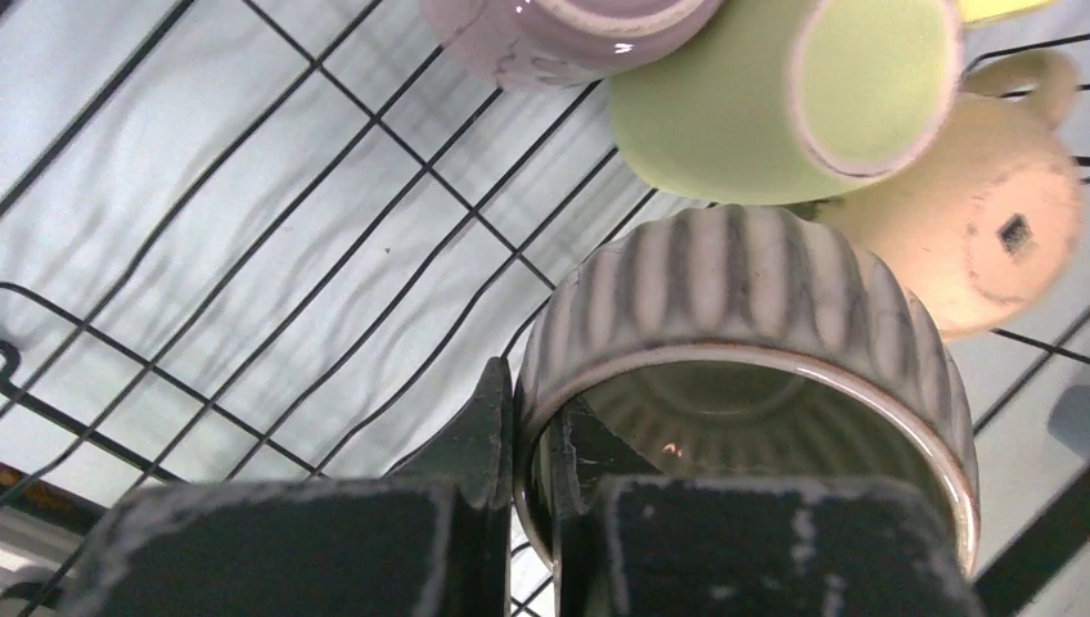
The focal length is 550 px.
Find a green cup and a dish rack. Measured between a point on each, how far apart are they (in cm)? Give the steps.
Green cup: pixel (792, 108), depth ≈ 14.6 cm
Dish rack: pixel (301, 215), depth ≈ 23.8 cm
Offset across the image ≈ 17.2 cm
Depth offset = 23.8 - 14.6 = 9.2 cm
Straight-line distance = √(offset across the image² + depth offset²) = √(17.2² + 9.2²) = 19.5 cm
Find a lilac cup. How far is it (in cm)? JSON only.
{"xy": [531, 44], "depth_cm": 15.5}
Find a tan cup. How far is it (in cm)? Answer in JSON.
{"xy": [971, 221], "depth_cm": 18.4}
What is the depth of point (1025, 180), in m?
0.184
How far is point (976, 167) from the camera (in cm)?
18.3
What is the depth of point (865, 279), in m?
0.099
